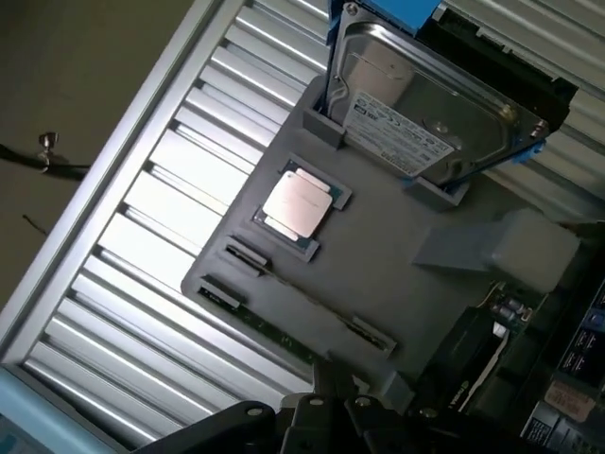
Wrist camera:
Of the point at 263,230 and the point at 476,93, the point at 263,230 is lower.
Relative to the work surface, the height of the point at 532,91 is 15.7 cm.
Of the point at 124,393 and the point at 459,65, the point at 124,393 is lower.
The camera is 29.9 cm above the work surface.
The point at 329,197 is 2.2 cm above the work surface.
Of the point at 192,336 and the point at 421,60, the point at 192,336 is lower.
